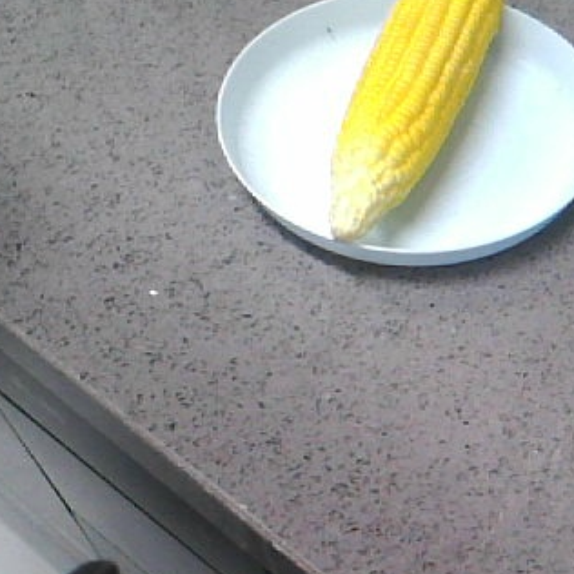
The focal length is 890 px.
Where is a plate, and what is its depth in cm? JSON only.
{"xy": [522, 151], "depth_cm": 43.2}
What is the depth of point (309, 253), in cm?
39.8
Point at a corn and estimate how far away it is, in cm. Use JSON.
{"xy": [424, 60], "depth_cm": 39.9}
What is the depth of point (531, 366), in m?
0.367
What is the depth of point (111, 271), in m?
0.389
